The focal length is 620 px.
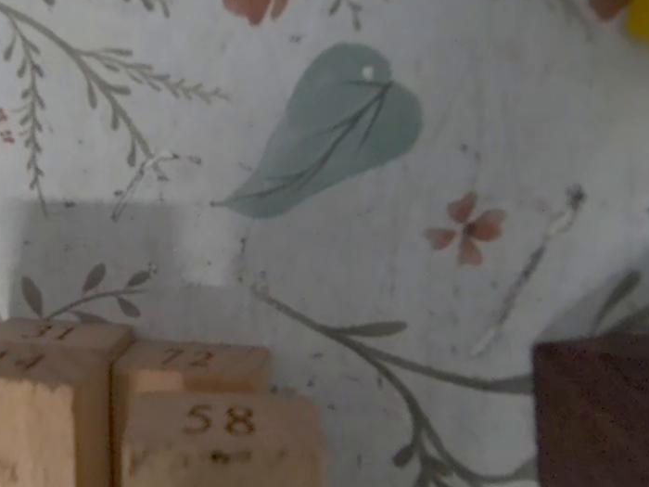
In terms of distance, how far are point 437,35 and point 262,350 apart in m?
0.054

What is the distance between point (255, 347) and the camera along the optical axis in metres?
0.107

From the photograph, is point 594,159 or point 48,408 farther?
point 594,159

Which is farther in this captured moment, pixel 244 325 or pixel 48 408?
pixel 244 325

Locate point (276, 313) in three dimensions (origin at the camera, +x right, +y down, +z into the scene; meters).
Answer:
(-0.009, 0.012, 0.108)

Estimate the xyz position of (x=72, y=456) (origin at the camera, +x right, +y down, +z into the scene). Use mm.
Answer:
(-35, 28, 81)

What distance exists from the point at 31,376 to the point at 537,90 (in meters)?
0.085

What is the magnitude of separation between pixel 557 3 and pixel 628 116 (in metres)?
0.019

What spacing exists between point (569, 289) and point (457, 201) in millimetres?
22

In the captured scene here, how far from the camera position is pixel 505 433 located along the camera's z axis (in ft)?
0.361

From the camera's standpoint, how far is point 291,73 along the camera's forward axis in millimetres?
102

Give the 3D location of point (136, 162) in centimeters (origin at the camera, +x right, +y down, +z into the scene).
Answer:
(-3.3, -1.3, 10.4)

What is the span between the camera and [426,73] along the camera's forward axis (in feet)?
0.336

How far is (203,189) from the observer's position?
105 millimetres

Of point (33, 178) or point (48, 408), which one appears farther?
point (33, 178)

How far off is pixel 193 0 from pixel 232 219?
34mm

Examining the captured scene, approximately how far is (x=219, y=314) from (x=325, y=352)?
0.020 meters

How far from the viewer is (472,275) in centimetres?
10.6

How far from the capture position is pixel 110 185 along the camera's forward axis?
0.344 ft

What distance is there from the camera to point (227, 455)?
71 millimetres

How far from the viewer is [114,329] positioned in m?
0.103
